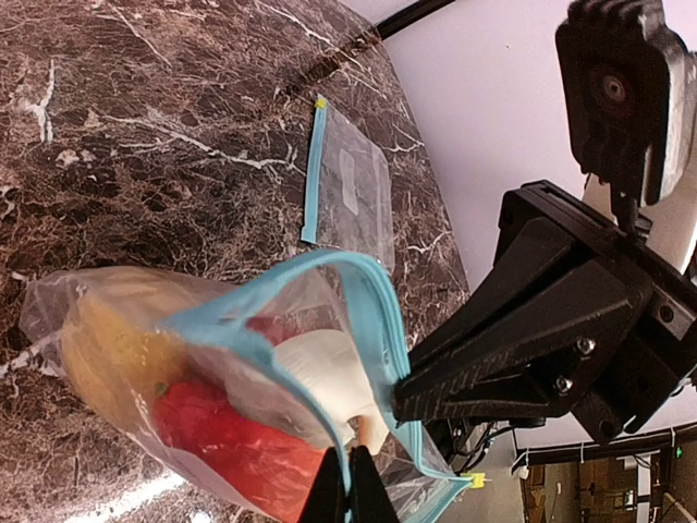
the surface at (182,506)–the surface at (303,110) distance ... 0.396m
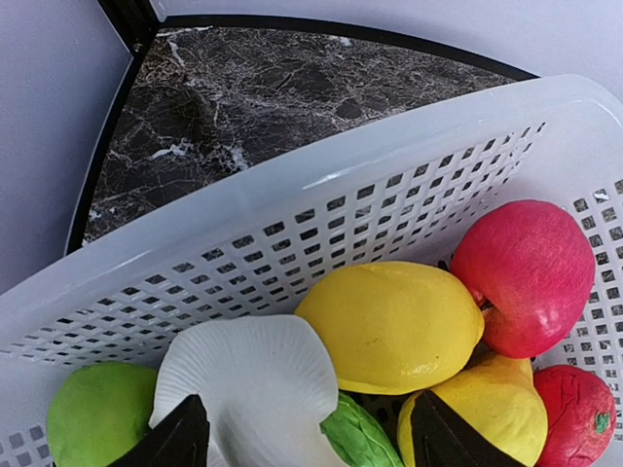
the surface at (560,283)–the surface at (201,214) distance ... 0.137m
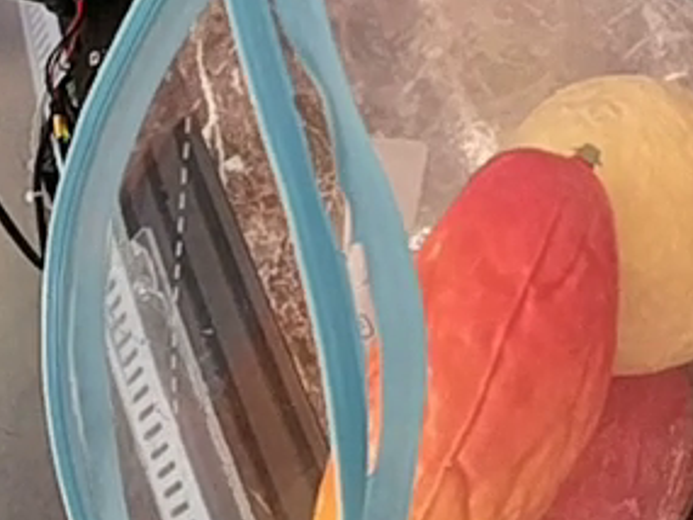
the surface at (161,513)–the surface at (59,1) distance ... 0.311m
